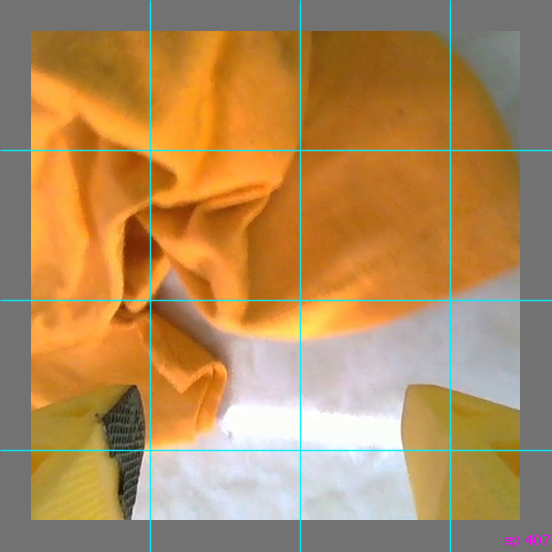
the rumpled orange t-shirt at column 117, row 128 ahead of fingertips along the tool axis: 4.2cm.
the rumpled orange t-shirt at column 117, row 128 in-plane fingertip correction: 3.5cm left, 4.2cm up.
